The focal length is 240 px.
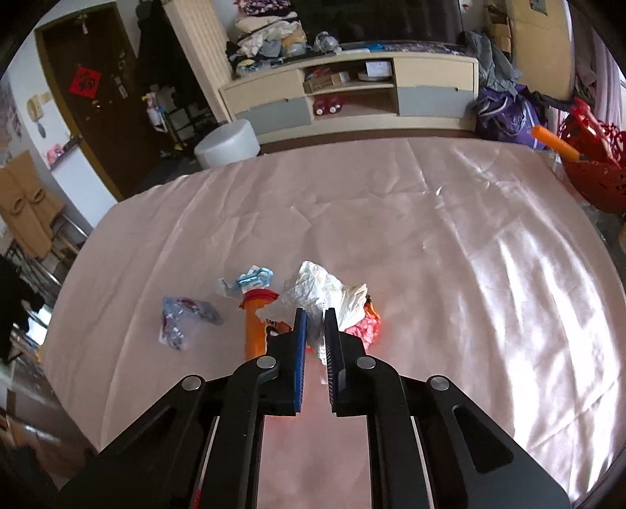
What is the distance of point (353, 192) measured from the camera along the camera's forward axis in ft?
0.925

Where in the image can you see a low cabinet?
(352, 90)

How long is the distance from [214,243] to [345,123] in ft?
4.140

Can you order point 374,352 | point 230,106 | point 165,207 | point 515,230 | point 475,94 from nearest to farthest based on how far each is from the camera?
point 374,352, point 515,230, point 165,207, point 475,94, point 230,106

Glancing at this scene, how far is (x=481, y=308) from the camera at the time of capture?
0.522ft

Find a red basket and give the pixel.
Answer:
[591, 172]

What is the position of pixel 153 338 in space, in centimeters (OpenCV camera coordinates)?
(-17.6, 8.9, 21.5)

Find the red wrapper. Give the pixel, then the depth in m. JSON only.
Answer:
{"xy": [366, 325], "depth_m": 0.159}

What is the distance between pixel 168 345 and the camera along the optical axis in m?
0.206

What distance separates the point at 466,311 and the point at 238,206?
0.300m

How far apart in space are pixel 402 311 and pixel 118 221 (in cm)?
61.8

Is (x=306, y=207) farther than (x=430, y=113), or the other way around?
(x=430, y=113)

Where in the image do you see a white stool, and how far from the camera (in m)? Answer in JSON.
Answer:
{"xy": [227, 143], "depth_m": 1.004}

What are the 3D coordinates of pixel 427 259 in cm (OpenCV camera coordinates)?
(10.5, 0.1, 20.2)

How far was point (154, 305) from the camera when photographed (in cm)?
24.5

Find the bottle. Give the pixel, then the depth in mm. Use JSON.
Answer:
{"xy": [252, 325], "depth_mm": 170}

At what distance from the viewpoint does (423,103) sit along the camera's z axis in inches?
40.20

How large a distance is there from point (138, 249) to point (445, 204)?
45.4cm

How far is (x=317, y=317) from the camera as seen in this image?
124 millimetres

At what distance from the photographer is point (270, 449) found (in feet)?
0.439

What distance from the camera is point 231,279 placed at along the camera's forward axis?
0.241 metres

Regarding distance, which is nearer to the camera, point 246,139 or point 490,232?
point 490,232
